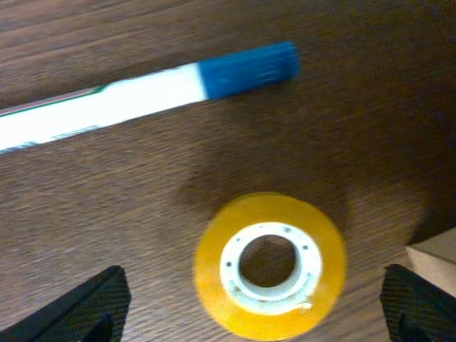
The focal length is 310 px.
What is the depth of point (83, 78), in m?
0.13
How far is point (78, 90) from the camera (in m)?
0.13
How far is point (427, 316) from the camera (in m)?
0.07
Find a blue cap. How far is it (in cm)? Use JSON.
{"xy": [236, 72], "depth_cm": 12.2}
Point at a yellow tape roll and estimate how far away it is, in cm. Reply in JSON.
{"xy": [268, 313], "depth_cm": 11.3}
